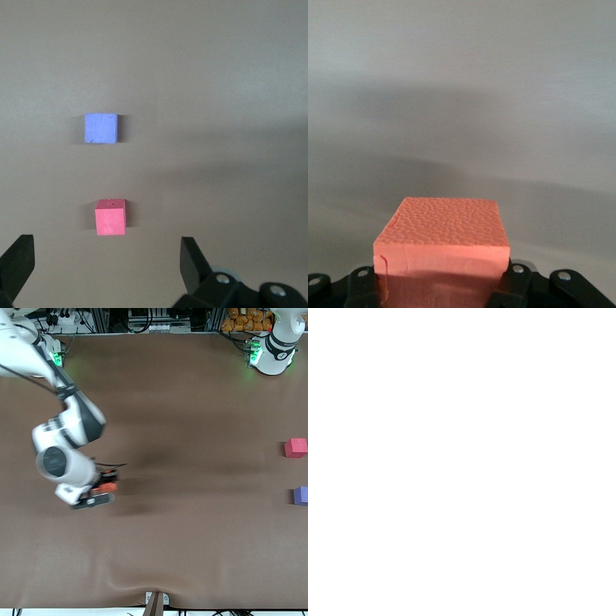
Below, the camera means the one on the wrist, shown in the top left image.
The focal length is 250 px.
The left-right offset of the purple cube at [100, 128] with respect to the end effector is 0.035m to the left.
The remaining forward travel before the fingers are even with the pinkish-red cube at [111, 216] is 0.349m.
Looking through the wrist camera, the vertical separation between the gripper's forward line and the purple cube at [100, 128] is 0.089m up.
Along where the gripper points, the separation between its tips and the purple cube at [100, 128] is 0.336m.
